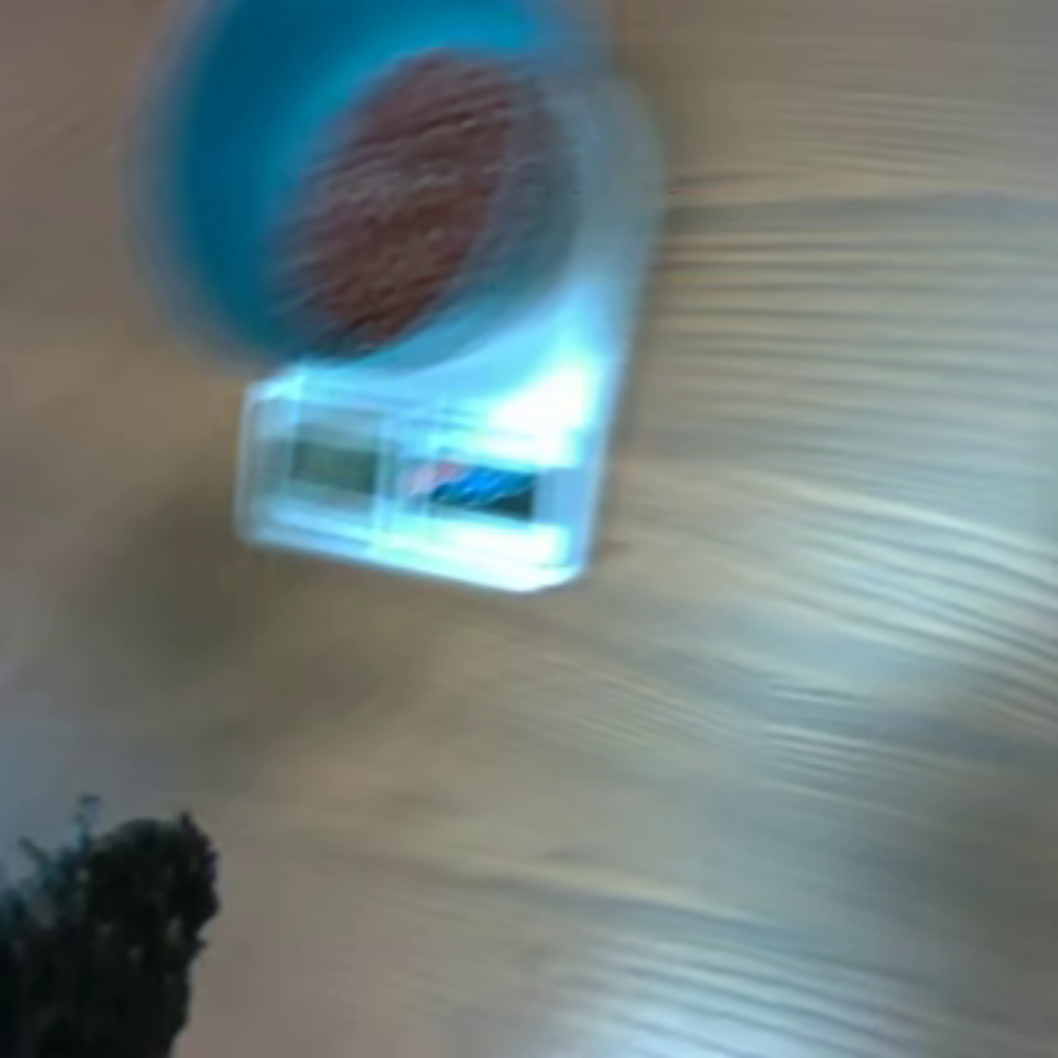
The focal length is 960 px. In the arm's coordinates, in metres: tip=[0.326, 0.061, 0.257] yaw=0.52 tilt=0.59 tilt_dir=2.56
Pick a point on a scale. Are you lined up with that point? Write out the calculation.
Scale: pixel (418, 465)
Where the gripper would land: (885, 683)
Error right in the picture ≈ -0.187 m
Error up in the picture ≈ 0.086 m
Picture right, in the arm's axes = (cos(yaw), sin(yaw)) = (cos(0.52), sin(0.52)) = (0.868, 0.497)
Picture up, in the arm's axes = (-sin(yaw), cos(yaw)) = (-0.497, 0.868)
Move = error right * picture right + error up * picture up = -0.187 * (0.868, 0.497) + 0.086 * (-0.497, 0.868) = (-0.205, -0.018) m
New position = tip + move = (0.326, 0.061) + (-0.205, -0.018) = (0.121, 0.043) m
Length of the move = sqrt((-0.205)^2 + (-0.018)^2) = 0.206 m
Lined up (within 0.02 m)? 0.206 >= 0.02, so no
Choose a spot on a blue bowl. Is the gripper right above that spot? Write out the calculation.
Blue bowl: pixel (274, 63)
Where the gripper would land: (885, 683)
Error right in the picture ≈ -0.216 m
Error up in the picture ≈ 0.233 m
Picture right, in the arm's axes = (cos(yaw), sin(yaw)) = (cos(0.52), sin(0.52)) = (0.868, 0.497)
Picture up, in the arm's axes = (-sin(yaw), cos(yaw)) = (-0.497, 0.868)
Move = error right * picture right + error up * picture up = -0.216 * (0.868, 0.497) + 0.233 * (-0.497, 0.868) = (-0.303, 0.095) m
New position = tip + move = (0.326, 0.061) + (-0.303, 0.095) = (0.023, 0.156) m
Length of the move = sqrt((-0.303)^2 + 0.095^2) = 0.318 m
Lined up (within 0.02 m)? 0.318 >= 0.02, so no
